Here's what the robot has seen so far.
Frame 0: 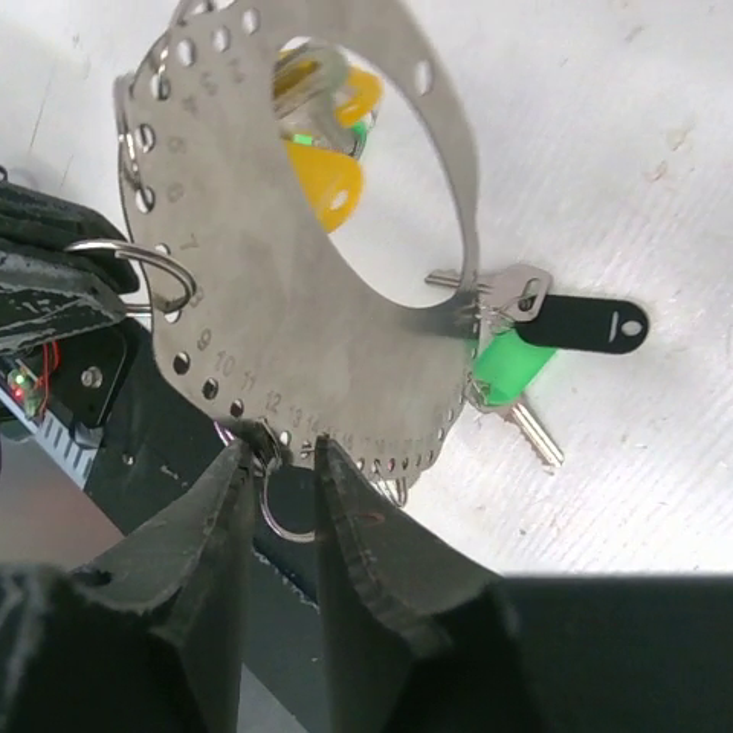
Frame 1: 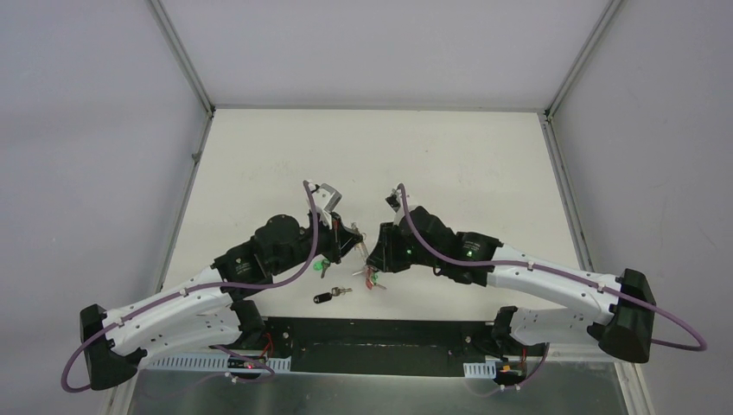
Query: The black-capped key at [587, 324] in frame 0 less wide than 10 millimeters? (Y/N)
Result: N
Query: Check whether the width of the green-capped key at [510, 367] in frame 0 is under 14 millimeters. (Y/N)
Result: N
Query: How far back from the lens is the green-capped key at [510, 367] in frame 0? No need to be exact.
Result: 269 millimeters from the camera.
